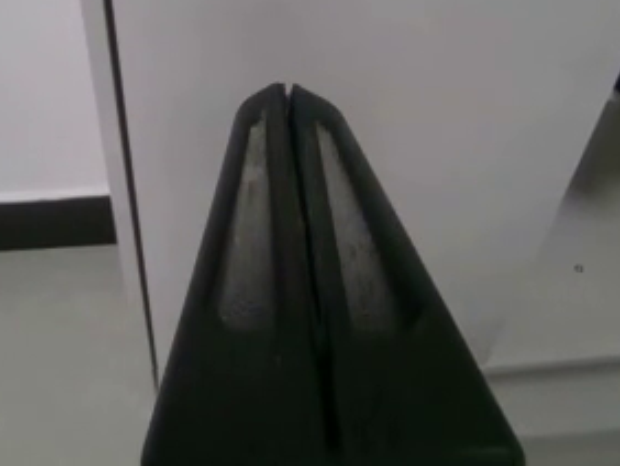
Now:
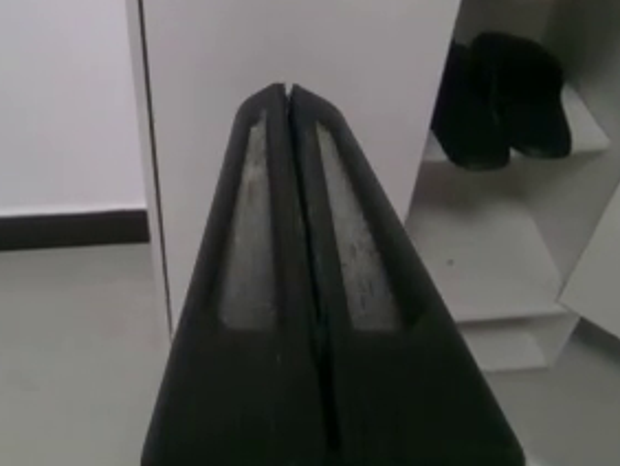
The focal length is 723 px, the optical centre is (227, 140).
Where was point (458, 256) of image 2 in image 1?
[588, 259]
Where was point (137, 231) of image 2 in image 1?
[105, 229]
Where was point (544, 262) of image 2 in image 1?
out of view
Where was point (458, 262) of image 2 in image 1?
[590, 270]
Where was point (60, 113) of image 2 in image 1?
out of view
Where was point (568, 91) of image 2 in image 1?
out of view
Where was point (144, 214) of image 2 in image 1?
[120, 203]
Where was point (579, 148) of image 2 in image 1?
out of view
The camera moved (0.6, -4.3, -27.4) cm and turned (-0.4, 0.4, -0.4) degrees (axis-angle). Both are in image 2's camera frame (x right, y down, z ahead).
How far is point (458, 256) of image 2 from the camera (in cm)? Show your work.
Match in image 1: (588, 259)
Lens distortion: small
Without the rotation = (588, 259) rotated by (0.4, -0.4, 0.4) degrees = (580, 256)
Parallax in x = 580 - 458 = 122 px
Pixels from centre = 580 - 227 = 353 px
Depth = (focal length · move right - pixels from centre · move ahead) / parallax = (723 · 0.6 - 353 · (-27.4)) / 122 = (433.8 - (-9672.2)) / 122 = 10106 / 122 = 82.8 cm
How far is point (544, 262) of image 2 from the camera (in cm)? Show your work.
Match in image 1: out of view, so can't triangulate
Depth by eye ≈ 80.5 cm
